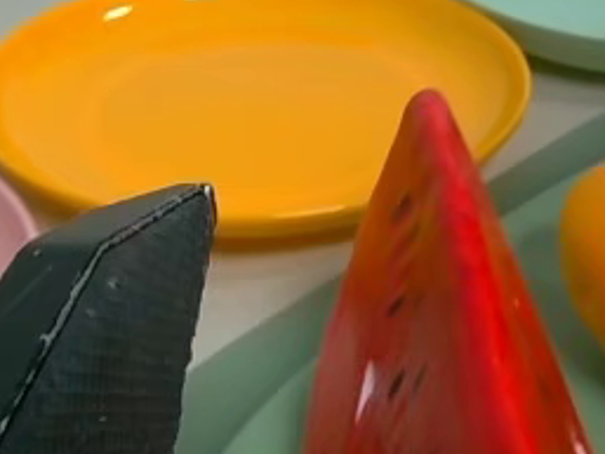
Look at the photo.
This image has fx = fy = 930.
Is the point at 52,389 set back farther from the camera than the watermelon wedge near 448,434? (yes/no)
no
